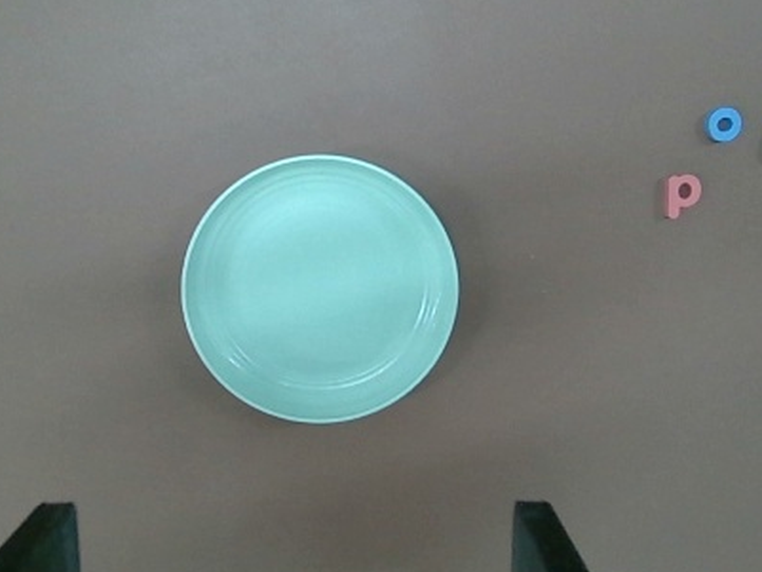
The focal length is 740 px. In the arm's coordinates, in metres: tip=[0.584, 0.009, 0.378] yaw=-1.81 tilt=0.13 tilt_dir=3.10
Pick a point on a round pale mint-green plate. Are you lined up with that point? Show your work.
Round pale mint-green plate: at (320, 274)
Going straight down, the gripper lands at: (316, 211)
Error right in the picture: about 0.002 m
Error up in the picture: about -0.047 m
Picture right, in the arm's axes = (cos(yaw), sin(yaw)) = (cos(-1.81), sin(-1.81)) = (-0.237, -0.972)
Picture up, in the arm's axes = (-sin(yaw), cos(yaw)) = (0.972, -0.237)
Move = error right * picture right + error up * picture up = 0.002 * (-0.237, -0.972) + (-0.047) * (0.972, -0.237) = (-0.046, 0.009) m
Target = tip + move = (0.584, 0.009) + (-0.046, 0.009) = (0.538, 0.018) m
Length of the move = sqrt((-0.046)^2 + 0.009^2) = 0.047 m
Lined up (within 0.02 m)? 0.047 >= 0.02, so no
